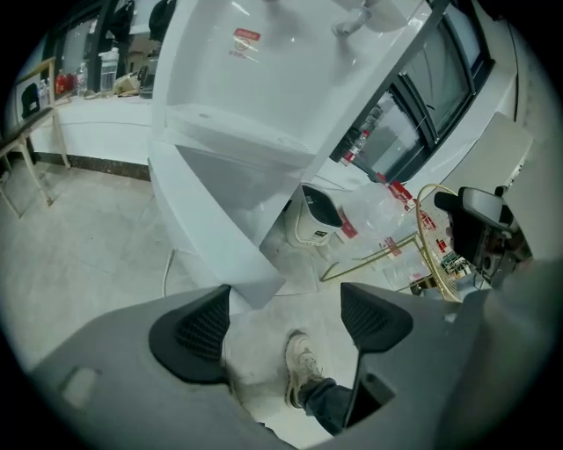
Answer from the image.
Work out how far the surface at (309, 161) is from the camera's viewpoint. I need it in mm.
Maybe 217 mm.

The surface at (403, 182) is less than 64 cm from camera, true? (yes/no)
No.

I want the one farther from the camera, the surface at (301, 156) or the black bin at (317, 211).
The black bin at (317, 211) is further away.

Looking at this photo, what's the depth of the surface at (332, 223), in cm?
The camera is 63 cm from the surface at (332, 223).

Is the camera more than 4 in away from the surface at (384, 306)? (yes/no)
No.

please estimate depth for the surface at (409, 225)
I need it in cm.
Roughly 64 cm from the viewpoint.

